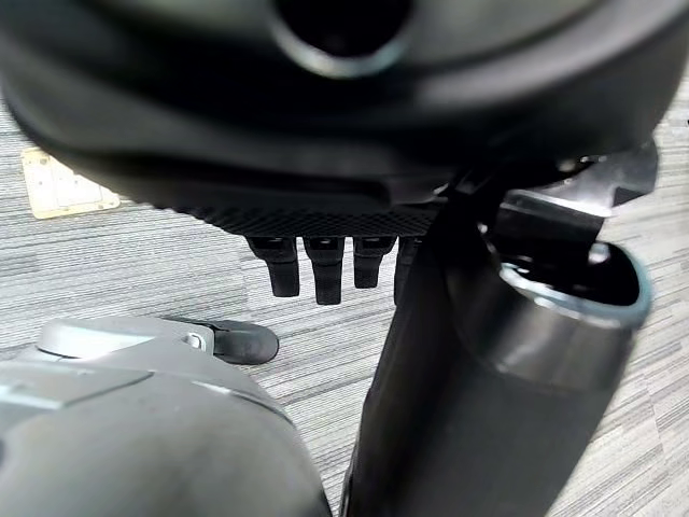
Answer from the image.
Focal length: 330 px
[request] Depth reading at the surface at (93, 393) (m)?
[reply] 0.083 m
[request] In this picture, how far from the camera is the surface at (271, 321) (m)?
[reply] 0.543 m
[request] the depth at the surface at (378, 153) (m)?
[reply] 0.058 m
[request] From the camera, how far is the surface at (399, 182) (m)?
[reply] 0.064 m
